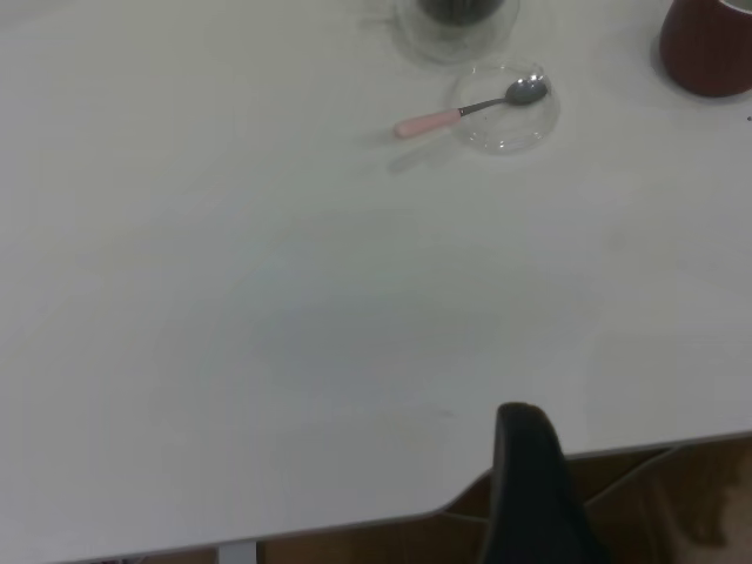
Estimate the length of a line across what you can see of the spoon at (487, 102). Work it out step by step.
Real size ≈ 13.0 cm
Edges: (393, 131), (545, 85)
Size in the image = √((545 - 393)² + (131 - 85)²) = 159 px
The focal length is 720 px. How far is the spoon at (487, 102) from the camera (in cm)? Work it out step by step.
Depth = focal length · real size / size in the image = 720 · 13.0 / 159 = 58.9 cm
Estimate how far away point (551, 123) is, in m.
0.573
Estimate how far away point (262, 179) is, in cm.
56.0
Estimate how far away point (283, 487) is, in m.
0.459
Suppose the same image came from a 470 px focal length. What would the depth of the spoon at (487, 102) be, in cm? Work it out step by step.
Depth = focal length · real size / size in the image = 470 · 13.0 / 159 = 38.4 cm
